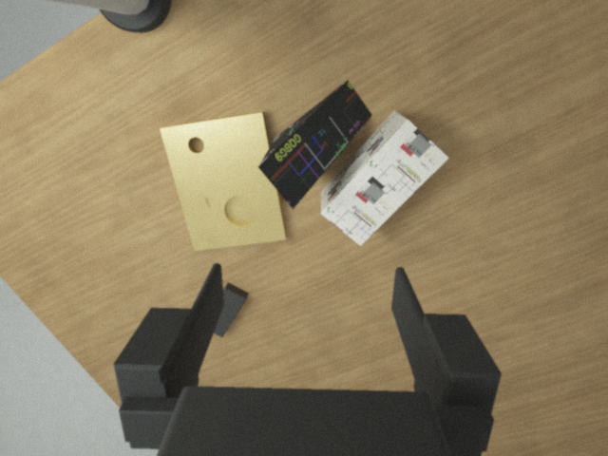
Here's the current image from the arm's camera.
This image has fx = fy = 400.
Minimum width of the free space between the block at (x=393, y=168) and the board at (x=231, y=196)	6.0 cm
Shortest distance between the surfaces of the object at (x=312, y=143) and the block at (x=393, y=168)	1.8 cm
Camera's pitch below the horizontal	67 degrees
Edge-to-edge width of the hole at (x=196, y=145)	2.2 cm
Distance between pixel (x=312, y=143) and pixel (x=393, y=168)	10.1 cm
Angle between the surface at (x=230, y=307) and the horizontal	0 degrees
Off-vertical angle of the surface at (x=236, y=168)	90 degrees
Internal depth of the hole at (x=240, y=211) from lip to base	1.1 cm
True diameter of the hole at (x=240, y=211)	4.7 cm
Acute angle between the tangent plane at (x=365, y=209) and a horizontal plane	0 degrees
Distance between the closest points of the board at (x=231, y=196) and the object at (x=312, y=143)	0.8 cm
